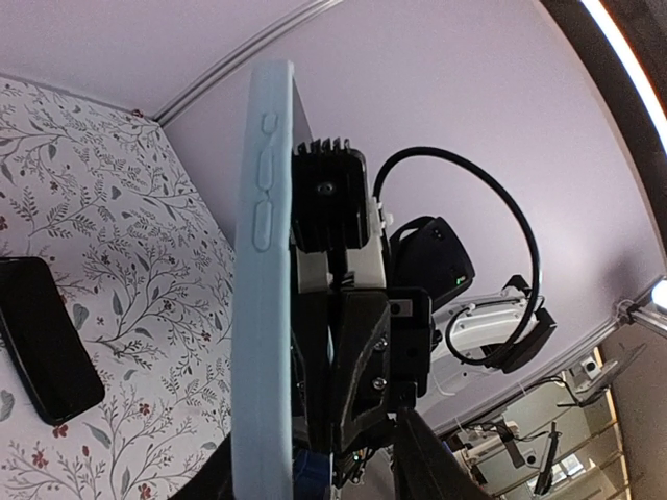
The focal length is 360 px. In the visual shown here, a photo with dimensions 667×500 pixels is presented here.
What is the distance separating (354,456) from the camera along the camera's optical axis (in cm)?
59.3

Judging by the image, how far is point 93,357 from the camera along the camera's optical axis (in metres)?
0.28

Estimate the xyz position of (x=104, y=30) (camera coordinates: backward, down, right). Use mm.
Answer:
(-400, -328, -346)

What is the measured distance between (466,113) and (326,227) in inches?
26.69

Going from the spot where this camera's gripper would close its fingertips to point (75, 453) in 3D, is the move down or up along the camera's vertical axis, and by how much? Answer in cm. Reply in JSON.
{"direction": "down", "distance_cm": 11.7}

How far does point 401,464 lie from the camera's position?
0.08 m

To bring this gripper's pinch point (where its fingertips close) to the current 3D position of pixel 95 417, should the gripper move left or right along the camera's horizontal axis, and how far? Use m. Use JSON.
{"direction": "left", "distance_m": 0.209}

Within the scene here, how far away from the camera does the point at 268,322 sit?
0.206 ft

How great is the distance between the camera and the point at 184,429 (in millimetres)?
333

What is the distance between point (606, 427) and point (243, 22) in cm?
566.7

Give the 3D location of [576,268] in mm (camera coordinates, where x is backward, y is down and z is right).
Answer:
(-711, 56, 591)

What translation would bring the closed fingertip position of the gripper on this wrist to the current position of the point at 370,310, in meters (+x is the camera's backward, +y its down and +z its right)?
(-0.063, -0.022, 0.018)

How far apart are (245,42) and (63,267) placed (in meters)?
0.63

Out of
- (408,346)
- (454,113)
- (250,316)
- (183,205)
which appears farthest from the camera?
(454,113)

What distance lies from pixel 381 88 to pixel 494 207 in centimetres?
35.6

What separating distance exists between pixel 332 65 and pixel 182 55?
0.32m

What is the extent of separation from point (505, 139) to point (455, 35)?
26.1 cm

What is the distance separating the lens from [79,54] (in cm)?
40.5

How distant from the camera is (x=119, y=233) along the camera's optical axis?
41.7 centimetres

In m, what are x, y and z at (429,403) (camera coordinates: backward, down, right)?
(-0.504, 0.248, 0.156)

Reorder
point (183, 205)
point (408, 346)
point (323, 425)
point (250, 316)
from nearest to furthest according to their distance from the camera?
point (250, 316)
point (323, 425)
point (408, 346)
point (183, 205)

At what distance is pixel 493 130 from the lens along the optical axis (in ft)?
2.28

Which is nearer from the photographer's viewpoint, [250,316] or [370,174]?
[250,316]

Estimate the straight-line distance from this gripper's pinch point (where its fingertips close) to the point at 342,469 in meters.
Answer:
0.59

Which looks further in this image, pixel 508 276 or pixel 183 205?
pixel 508 276

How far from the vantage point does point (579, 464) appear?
3321mm

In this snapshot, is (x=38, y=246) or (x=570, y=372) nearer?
(x=38, y=246)
